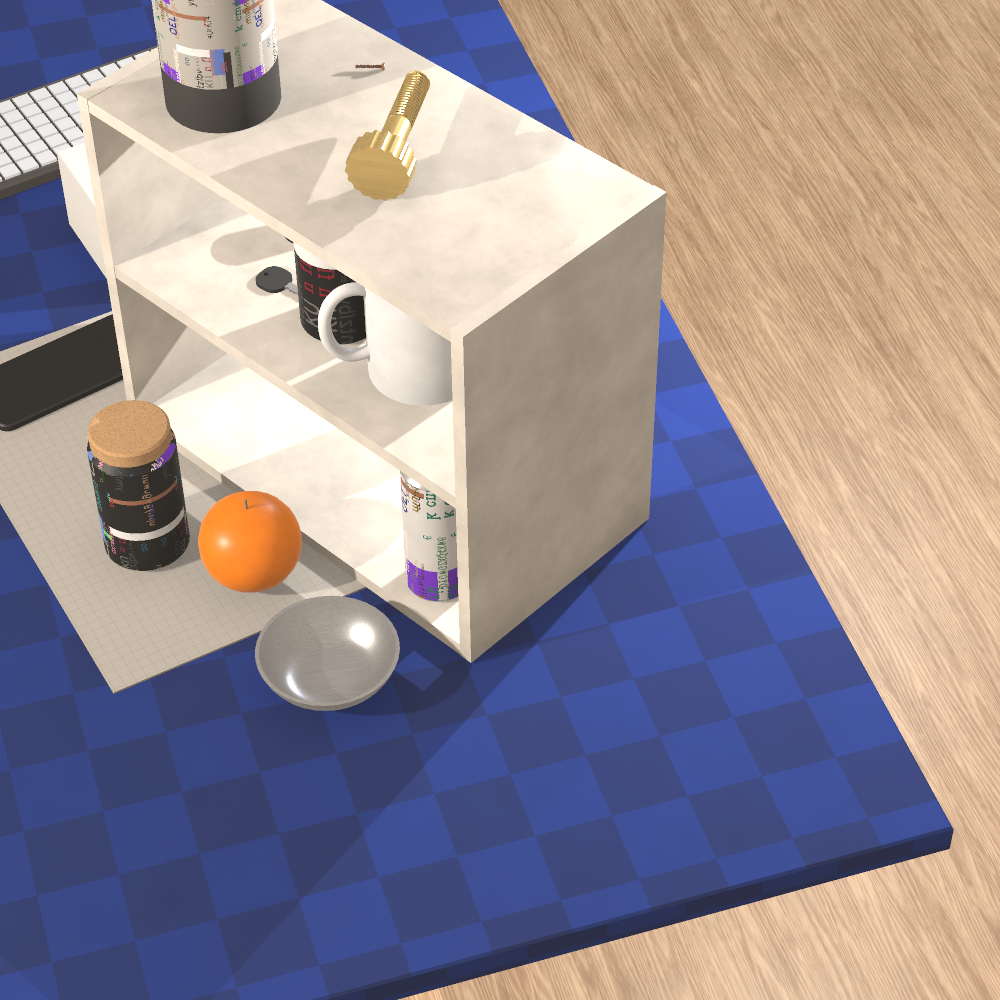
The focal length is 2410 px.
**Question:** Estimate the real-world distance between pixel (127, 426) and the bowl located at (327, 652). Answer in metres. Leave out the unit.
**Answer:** 0.24

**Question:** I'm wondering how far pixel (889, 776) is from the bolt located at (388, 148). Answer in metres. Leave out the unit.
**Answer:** 0.60

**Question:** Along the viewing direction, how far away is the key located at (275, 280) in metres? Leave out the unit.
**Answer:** 1.93

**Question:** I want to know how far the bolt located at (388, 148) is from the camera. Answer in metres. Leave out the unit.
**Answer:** 1.71

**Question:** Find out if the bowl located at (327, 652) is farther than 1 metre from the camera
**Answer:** Yes

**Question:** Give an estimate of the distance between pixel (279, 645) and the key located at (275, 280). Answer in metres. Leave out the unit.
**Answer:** 0.29

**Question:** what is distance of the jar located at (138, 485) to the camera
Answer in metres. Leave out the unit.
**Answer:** 1.88

